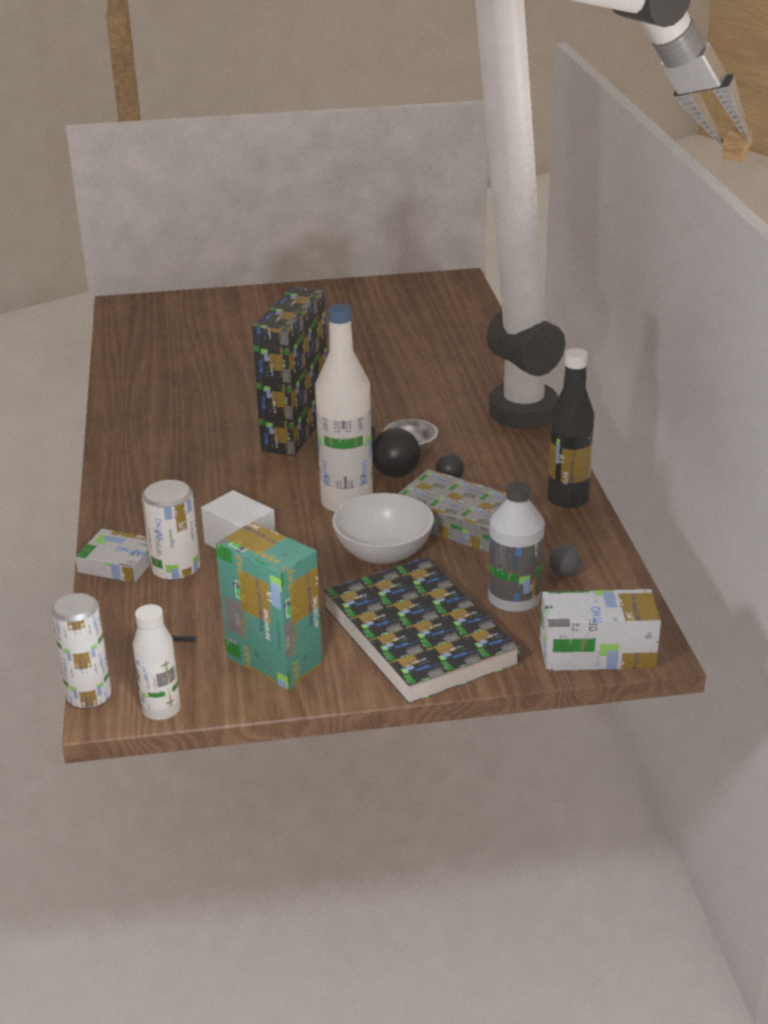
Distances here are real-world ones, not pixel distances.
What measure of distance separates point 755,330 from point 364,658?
0.65 metres

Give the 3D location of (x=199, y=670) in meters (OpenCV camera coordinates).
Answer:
(-0.225, 0.193, 1.702)

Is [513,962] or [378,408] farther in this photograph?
[378,408]

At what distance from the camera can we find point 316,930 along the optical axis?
7.210ft

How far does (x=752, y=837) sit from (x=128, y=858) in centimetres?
102.4

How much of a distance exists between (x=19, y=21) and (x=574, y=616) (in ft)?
9.90

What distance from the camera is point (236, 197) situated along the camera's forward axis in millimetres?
2648

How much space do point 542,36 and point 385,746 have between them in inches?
131.58

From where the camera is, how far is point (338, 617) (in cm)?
177.8

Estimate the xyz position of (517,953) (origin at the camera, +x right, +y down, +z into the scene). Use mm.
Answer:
(206, 681, 2151)

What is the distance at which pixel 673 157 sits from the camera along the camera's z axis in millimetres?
2030

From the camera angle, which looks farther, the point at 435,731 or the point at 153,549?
the point at 435,731

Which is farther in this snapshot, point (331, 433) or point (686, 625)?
point (686, 625)

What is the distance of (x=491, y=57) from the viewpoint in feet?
6.24

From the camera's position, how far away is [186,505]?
1819 millimetres

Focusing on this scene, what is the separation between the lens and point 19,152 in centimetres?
411.2

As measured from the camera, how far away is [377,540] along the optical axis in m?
1.94
